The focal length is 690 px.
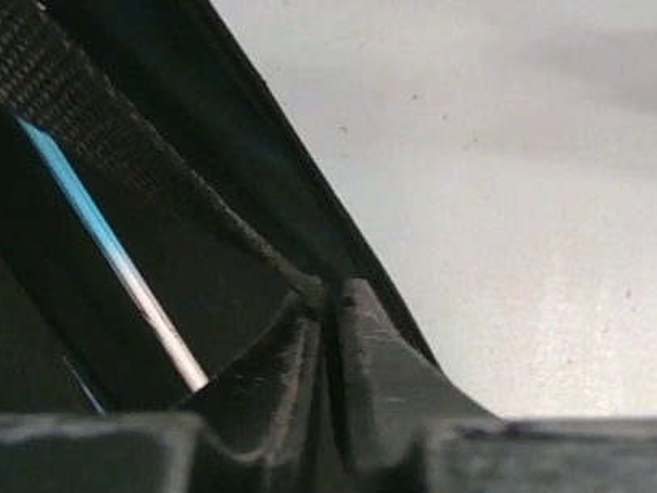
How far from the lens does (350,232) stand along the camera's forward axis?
38.1 centimetres

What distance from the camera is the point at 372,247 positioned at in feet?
1.249

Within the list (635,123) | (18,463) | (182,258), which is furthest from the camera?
(635,123)

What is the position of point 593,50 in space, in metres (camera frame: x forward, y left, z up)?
(0.413, -0.162, 0.120)

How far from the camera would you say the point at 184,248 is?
0.363 m

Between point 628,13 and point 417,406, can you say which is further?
point 628,13

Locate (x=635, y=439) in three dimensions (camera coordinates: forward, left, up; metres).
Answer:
(0.034, -0.015, -0.009)

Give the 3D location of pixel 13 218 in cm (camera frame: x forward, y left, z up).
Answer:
(36.4, 16.5, 1.5)

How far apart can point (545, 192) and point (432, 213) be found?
6.7 centimetres

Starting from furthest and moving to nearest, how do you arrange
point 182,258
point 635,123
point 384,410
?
point 635,123 > point 182,258 > point 384,410

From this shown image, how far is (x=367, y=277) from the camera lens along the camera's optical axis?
0.376 meters

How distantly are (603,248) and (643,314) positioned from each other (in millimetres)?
42

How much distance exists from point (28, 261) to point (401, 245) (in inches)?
7.76

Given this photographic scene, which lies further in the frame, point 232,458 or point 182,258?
point 182,258

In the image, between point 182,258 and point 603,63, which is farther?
point 603,63

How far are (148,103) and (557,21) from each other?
249 mm

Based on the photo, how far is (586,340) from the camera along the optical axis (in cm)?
37.9

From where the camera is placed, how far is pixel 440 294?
1.241 feet

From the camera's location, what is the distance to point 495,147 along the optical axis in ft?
1.299

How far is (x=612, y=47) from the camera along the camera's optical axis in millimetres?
414

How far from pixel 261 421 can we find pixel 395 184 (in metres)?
0.320

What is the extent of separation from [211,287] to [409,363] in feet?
0.893

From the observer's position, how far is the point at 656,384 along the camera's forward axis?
0.377 meters
